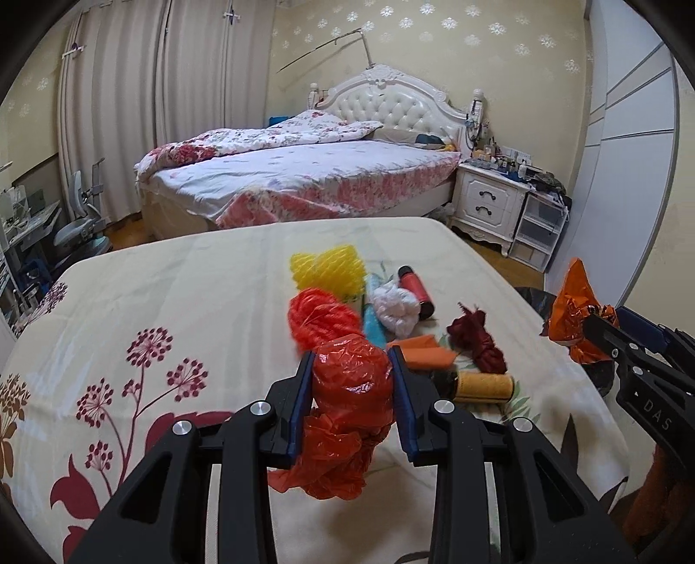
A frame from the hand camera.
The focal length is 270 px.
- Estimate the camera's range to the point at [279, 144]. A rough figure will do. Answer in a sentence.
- The point at [279, 144] lies at roughly 133 cm from the camera.
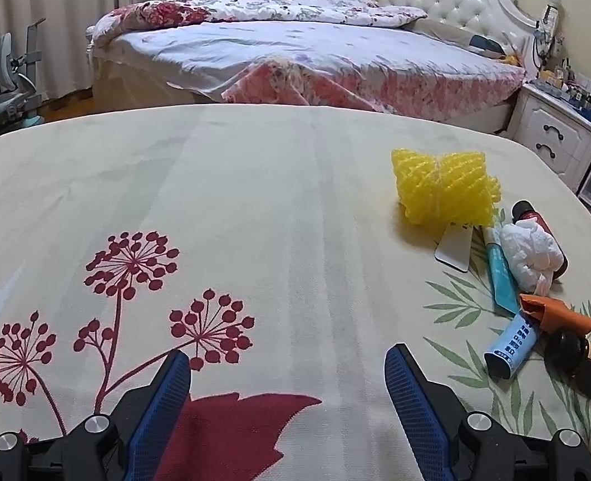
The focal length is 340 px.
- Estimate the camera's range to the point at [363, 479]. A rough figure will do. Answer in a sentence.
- The point at [363, 479] lies at roughly 10 cm from the camera.
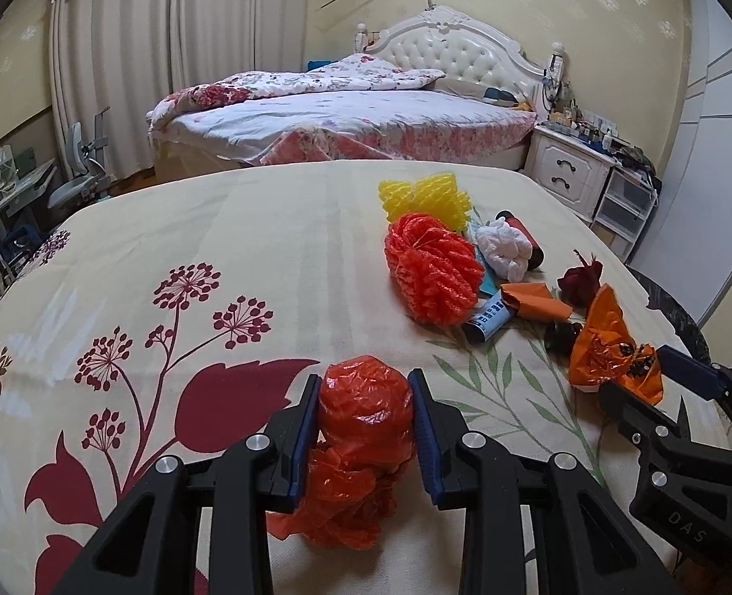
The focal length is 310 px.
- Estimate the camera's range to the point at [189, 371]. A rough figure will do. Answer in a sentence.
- The point at [189, 371] lies at roughly 15 cm from the camera.
